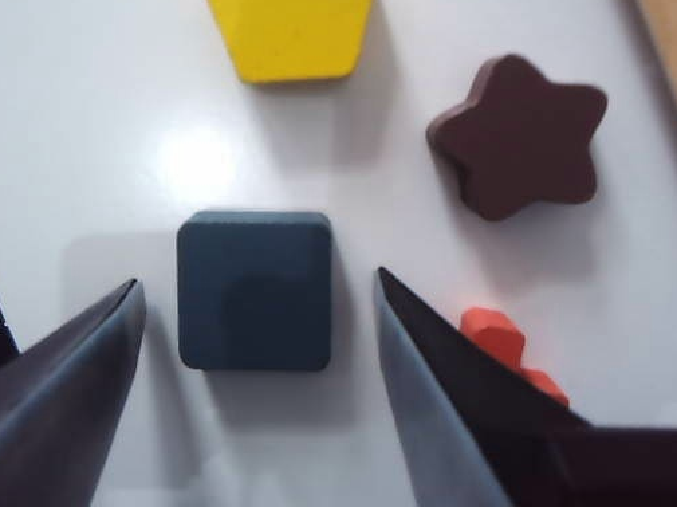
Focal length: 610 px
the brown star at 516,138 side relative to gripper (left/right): right
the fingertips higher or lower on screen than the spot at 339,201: lower
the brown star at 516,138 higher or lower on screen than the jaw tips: higher
